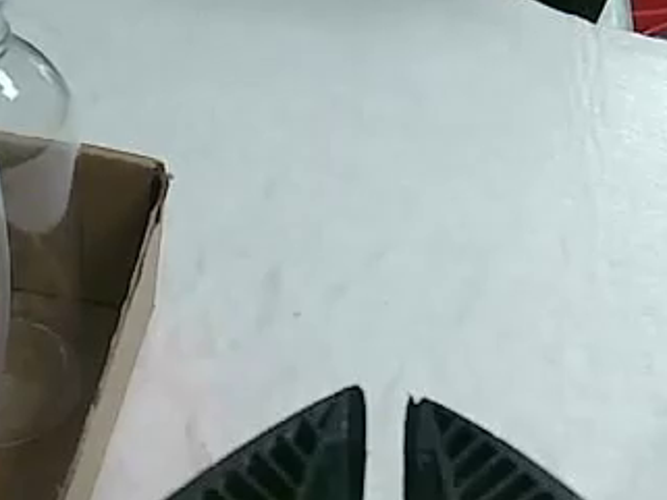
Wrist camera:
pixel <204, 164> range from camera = 12.4 in
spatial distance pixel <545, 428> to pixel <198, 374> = 3.8 in
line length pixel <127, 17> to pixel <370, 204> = 5.1 in
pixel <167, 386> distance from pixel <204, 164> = 3.7 in
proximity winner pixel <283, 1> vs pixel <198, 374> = pixel <198, 374>
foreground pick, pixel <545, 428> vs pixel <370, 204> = pixel <545, 428>
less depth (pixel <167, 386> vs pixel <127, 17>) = pixel <167, 386>
